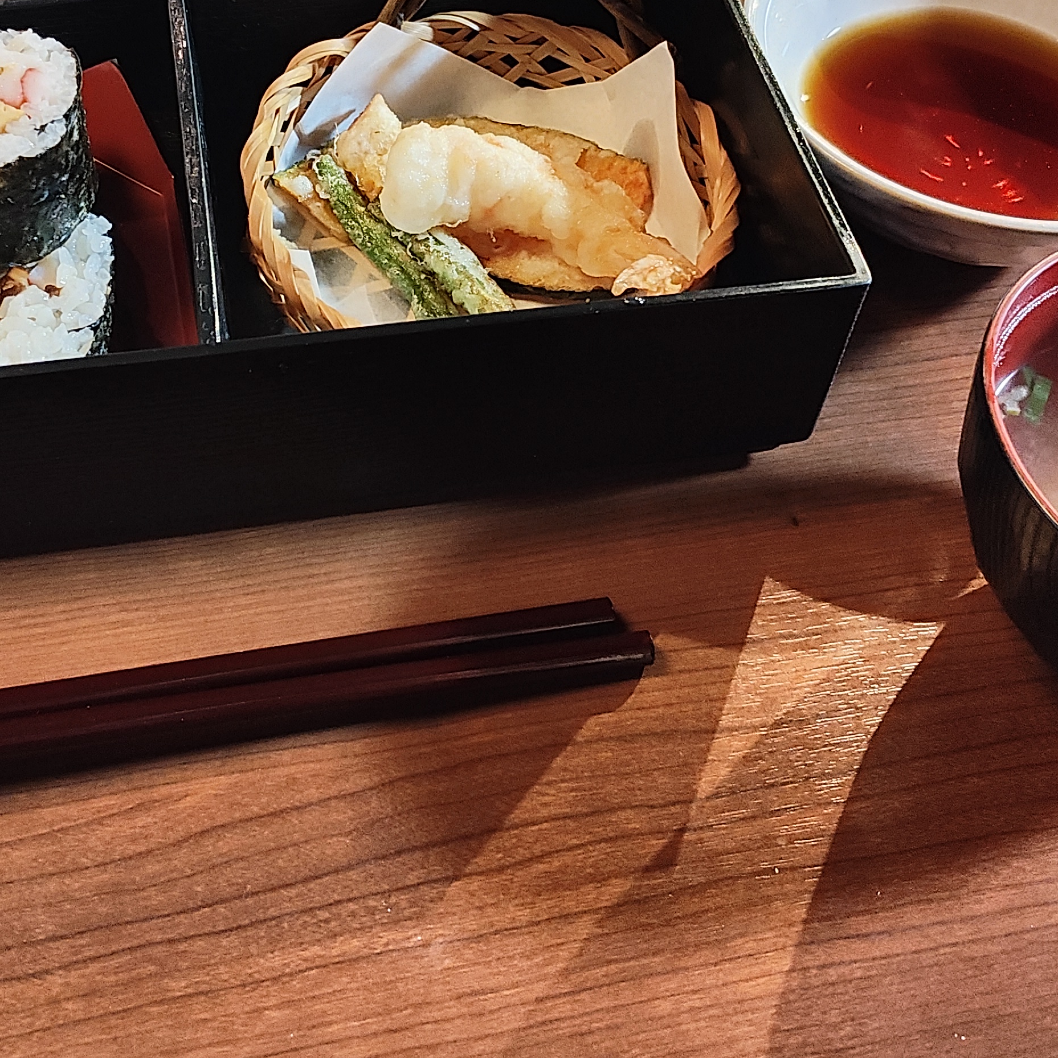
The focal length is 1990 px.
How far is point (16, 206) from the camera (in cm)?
38.6
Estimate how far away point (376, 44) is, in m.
0.420
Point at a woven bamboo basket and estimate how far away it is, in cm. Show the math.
Position in the image: (495, 54)
Edges: (242, 159), (656, 40)
Apparent span = sqrt((656 - 242)^2 + (159 - 40)^2) = 431 px
True span ≈ 9.0 cm
Depth = focal length * true span / apparent span = 1990 * 9.0 / 431 = 41.6 cm
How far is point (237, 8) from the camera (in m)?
0.426
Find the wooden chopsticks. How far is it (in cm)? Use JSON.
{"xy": [61, 720], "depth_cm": 32.9}
